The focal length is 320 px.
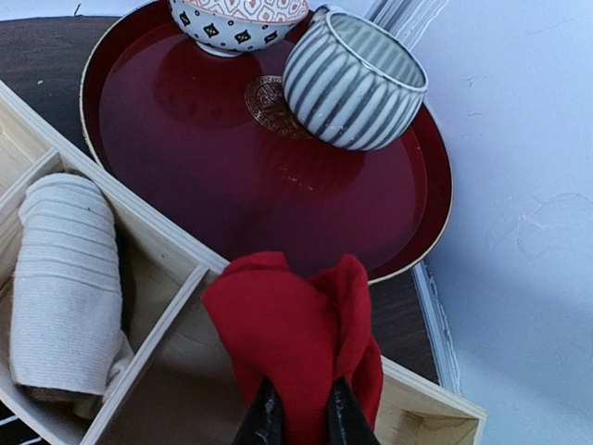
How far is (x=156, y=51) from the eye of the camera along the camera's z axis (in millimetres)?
209

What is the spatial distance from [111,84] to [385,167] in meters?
0.223

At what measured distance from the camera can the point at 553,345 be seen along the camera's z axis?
0.568 feet

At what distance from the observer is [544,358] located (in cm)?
17.8

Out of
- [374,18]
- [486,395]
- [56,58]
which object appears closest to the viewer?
[56,58]

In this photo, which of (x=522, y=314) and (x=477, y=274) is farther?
(x=477, y=274)

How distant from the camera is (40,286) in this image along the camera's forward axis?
3.38 inches

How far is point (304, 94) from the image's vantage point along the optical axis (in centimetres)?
19.3

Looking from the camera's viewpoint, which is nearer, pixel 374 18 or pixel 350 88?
pixel 350 88

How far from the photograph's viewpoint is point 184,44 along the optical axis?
22.5cm

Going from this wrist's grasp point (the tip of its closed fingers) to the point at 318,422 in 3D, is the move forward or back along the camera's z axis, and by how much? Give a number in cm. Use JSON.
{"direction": "back", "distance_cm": 2.1}

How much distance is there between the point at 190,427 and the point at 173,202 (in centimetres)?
11.8

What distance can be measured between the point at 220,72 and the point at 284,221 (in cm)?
13.4

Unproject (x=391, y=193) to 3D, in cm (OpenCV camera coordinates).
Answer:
(7.2, -2.1, 24.3)

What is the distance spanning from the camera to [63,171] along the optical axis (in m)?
0.111

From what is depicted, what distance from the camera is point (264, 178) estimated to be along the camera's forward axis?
0.199m

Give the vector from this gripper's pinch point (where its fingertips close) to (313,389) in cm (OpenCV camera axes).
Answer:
(0.2, -1.1, -1.8)

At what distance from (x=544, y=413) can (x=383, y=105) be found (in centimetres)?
26.8

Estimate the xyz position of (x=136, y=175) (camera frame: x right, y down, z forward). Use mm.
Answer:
(-94, -25, 162)

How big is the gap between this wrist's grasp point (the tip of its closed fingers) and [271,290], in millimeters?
35

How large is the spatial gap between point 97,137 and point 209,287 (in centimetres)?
12.3

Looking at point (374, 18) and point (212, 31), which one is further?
point (374, 18)

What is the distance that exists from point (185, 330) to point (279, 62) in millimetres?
233

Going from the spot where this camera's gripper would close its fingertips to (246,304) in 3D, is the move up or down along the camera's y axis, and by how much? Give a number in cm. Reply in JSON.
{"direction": "up", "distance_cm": 2.9}

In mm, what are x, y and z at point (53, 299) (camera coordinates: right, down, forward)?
(-88, 28, 85)

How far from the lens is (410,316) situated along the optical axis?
201 mm

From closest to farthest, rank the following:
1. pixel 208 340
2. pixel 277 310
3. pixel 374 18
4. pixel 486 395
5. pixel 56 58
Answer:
1. pixel 277 310
2. pixel 208 340
3. pixel 56 58
4. pixel 486 395
5. pixel 374 18
